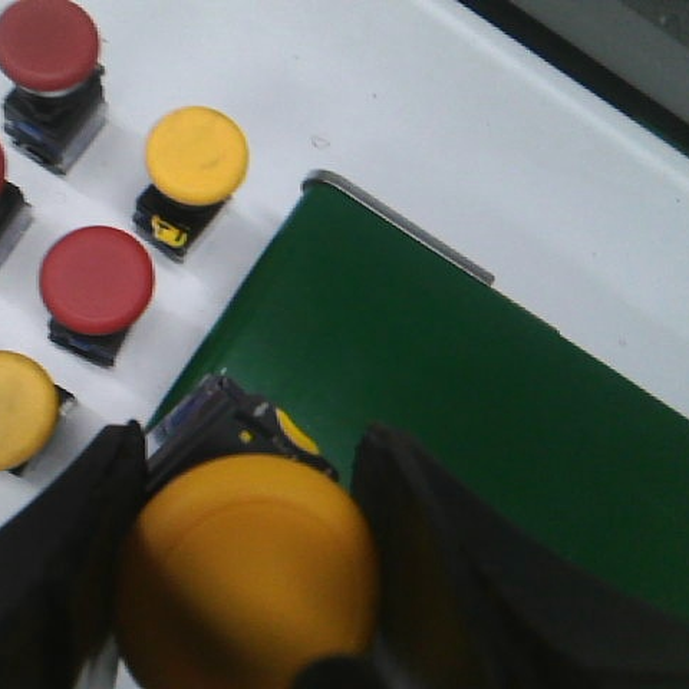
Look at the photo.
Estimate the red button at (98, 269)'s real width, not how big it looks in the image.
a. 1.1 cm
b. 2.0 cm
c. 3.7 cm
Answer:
c
